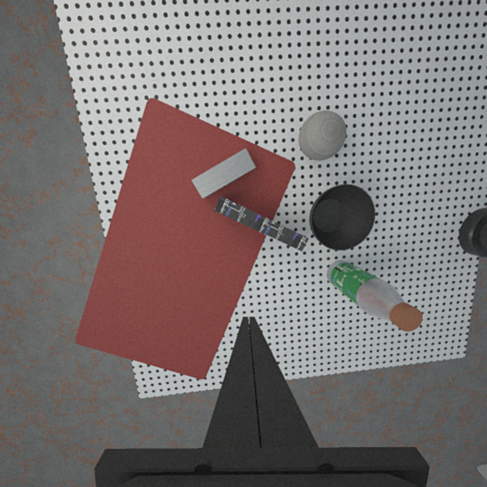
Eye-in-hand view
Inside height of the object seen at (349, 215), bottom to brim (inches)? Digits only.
2
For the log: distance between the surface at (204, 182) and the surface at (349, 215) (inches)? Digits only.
10
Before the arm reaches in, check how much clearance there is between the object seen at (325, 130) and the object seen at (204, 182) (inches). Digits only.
3
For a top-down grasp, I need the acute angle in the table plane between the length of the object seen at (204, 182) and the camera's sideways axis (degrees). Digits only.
29
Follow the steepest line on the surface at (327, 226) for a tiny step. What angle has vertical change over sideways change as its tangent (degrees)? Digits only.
0
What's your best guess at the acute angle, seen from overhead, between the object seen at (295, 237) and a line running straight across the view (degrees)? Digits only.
25
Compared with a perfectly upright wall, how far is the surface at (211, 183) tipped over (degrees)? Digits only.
90
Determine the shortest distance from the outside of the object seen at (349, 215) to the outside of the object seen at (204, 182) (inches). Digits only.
4
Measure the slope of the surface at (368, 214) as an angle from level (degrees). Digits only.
76
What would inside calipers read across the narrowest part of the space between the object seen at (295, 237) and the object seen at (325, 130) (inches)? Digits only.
4
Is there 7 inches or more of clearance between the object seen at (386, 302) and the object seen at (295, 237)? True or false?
false
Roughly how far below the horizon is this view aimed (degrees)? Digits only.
78
